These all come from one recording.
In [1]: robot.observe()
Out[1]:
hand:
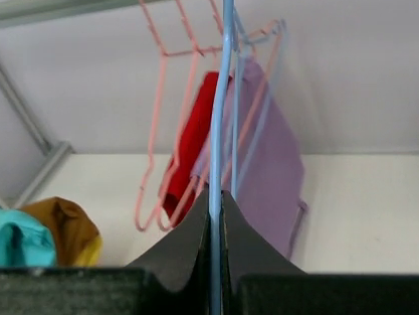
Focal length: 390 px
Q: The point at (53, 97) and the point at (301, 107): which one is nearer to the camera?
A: point at (301, 107)
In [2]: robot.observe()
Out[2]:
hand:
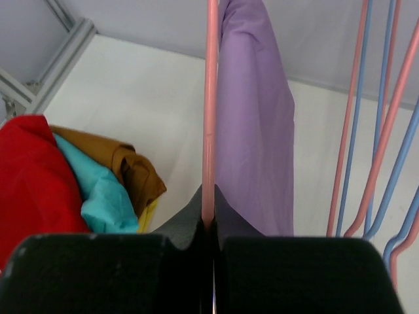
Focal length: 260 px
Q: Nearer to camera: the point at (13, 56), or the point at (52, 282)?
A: point at (52, 282)
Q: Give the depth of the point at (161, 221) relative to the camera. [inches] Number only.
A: 19.8
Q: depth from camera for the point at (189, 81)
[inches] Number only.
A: 25.0
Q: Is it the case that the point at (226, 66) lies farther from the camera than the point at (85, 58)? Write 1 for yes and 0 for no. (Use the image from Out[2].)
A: 0
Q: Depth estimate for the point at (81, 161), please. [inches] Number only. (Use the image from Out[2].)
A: 13.1
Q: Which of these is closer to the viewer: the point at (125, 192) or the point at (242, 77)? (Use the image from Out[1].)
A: point at (242, 77)
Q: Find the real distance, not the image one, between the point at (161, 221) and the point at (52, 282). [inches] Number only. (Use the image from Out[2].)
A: 19.4
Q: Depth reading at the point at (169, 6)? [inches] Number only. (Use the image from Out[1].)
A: 30.5
